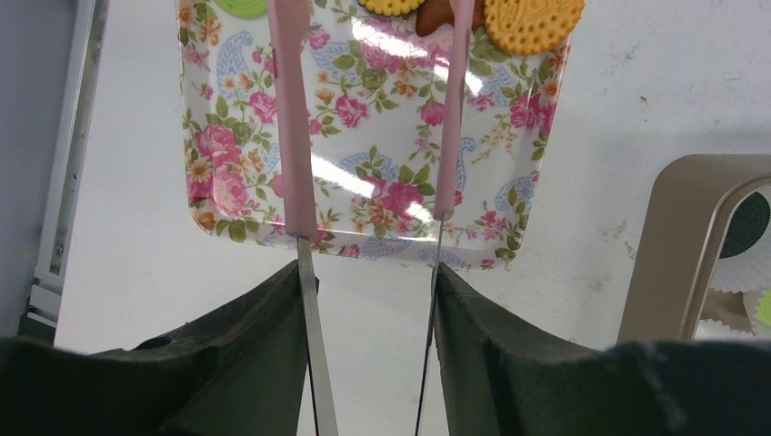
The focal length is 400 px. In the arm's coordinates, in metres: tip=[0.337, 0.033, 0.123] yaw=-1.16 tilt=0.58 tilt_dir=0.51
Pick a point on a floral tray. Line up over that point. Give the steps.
Floral tray: pixel (363, 163)
Where the gripper would land: (387, 197)
Gap right in the picture ≈ -0.016 m
Gap up in the picture ≈ 0.021 m
Picture right, in the arm's axes = (cos(yaw), sin(yaw)) = (cos(-1.16), sin(-1.16)) = (0.399, -0.917)
Picture up, in the arm's axes = (-sin(yaw), cos(yaw)) = (0.917, 0.399)
Move = gap right × picture right + gap up × picture up = -0.016 × (0.399, -0.917) + 0.021 × (0.917, 0.399) = (0.013, 0.023) m
New position = tip + move = (0.337, 0.033) + (0.013, 0.023) = (0.350, 0.056) m
Distance to move = √(0.013² + 0.023²) = 0.026 m
Lined up already (within 0.02 m)? 0.026 ≥ 0.02, so no
